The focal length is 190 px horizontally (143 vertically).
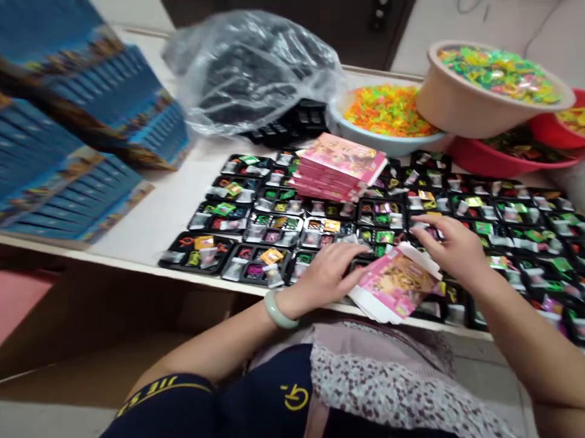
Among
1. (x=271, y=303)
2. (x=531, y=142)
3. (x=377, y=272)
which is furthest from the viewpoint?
(x=531, y=142)

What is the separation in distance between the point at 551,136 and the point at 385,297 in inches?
25.62

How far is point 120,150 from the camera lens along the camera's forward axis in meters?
0.510

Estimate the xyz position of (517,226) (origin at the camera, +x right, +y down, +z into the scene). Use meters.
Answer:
(0.563, 0.025, 0.388)

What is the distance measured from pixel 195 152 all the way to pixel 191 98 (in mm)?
163

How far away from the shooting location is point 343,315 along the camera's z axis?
0.354 m

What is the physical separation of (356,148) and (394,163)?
9.48 inches

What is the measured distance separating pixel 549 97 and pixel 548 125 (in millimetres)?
102

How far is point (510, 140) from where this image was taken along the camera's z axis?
1.369 ft

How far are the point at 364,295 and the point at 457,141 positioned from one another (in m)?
0.596

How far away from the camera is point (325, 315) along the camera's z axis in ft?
1.157

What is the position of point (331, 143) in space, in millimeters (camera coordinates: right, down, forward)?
(75, -185, 348)

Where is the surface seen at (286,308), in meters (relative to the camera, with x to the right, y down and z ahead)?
(-0.004, 0.157, 0.265)

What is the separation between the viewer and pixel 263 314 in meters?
0.287

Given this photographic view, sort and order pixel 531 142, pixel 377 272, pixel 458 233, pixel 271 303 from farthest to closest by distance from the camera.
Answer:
1. pixel 531 142
2. pixel 377 272
3. pixel 271 303
4. pixel 458 233

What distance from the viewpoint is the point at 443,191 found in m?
0.442

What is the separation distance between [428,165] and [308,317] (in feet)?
1.924

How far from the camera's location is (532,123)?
37.3cm

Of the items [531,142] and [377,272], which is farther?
[531,142]

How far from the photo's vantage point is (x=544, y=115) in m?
0.349

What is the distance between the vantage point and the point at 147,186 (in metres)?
0.517

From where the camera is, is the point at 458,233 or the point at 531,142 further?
the point at 531,142

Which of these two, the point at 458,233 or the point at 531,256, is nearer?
the point at 458,233
